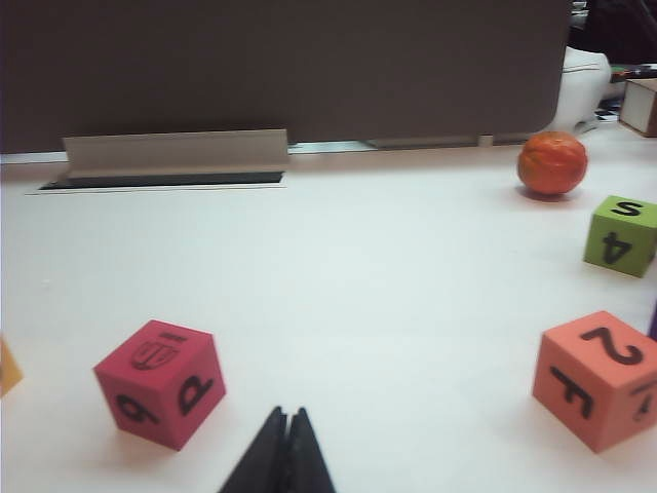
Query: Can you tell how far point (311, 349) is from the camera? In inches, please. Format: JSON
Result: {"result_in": 13.9}
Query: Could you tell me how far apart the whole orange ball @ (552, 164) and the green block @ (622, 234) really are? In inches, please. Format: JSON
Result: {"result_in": 6.1}
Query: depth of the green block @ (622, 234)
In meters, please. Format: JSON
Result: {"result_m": 0.405}
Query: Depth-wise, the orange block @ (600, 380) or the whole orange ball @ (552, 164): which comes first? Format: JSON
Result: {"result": "orange block"}
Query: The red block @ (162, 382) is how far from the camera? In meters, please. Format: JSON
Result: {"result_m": 0.262}
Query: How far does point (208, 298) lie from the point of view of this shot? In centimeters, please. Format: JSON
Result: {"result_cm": 42.5}
